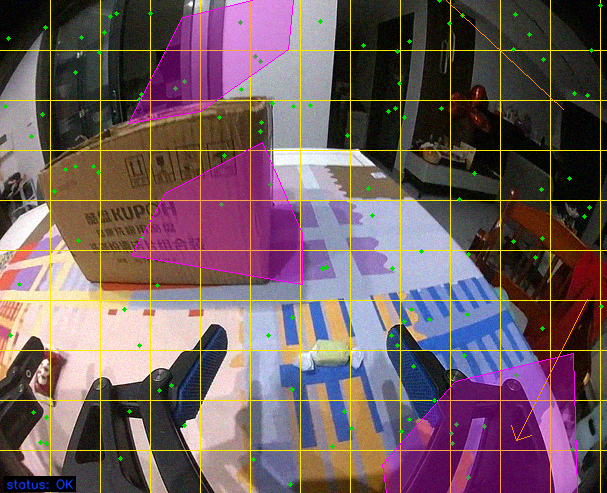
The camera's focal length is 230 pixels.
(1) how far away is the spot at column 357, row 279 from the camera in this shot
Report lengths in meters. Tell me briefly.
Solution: Approximately 0.22 meters.
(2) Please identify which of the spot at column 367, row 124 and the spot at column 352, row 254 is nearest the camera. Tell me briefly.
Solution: The spot at column 352, row 254 is in front.
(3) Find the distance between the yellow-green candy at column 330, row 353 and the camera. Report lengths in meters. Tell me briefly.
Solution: I'd say 0.16 meters.
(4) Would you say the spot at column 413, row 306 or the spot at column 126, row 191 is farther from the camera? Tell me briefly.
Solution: That would be the spot at column 413, row 306.
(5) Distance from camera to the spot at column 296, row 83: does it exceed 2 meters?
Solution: No.
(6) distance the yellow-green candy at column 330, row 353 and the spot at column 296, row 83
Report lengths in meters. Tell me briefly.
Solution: Somewhere around 1.33 meters.
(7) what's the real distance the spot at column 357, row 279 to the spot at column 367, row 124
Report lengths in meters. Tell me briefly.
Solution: Approximately 3.48 meters.
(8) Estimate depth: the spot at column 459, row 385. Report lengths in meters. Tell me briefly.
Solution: I'd say 0.06 meters.
